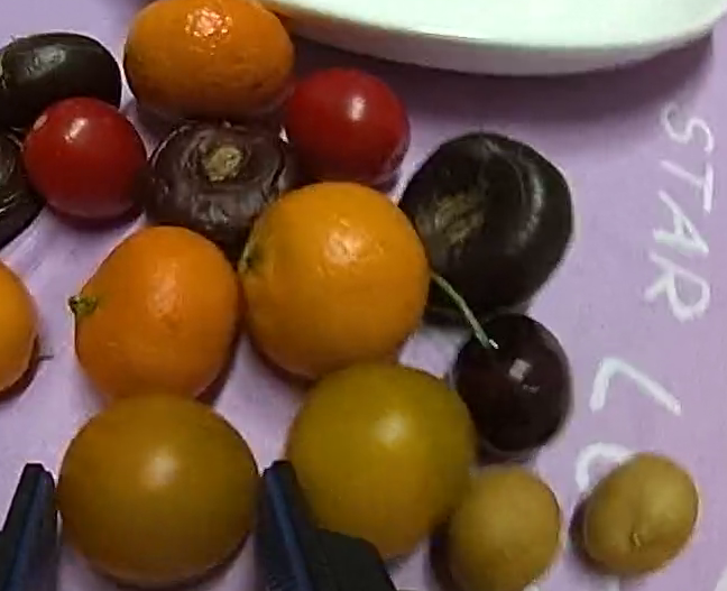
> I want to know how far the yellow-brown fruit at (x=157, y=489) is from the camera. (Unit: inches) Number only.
4.1
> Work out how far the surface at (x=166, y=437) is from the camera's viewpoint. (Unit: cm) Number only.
10.8
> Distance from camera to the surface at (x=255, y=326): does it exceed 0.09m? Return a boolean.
True
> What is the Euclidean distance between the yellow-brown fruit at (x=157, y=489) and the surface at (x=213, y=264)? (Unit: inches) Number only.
1.9
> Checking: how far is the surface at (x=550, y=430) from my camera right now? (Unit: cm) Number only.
14.0
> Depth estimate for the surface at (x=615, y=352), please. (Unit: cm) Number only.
16.6
